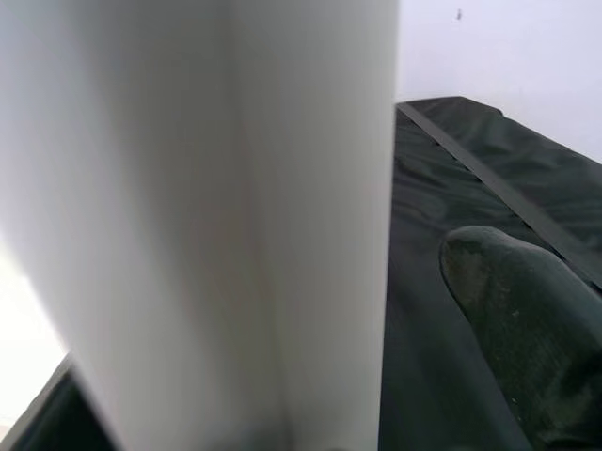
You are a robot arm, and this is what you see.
> Is the leg at column 236, row 216 less than 10 centimeters out from the lens?
A. No
B. Yes
B.
> I'd like the distance from the camera to point column 278, row 63.
A. 3.5 centimeters
B. 7.2 centimeters
C. 5.0 centimeters
B.
> Q: distance between point column 261, row 279 and the leg at column 236, row 216 in cm?
1.4 centimeters
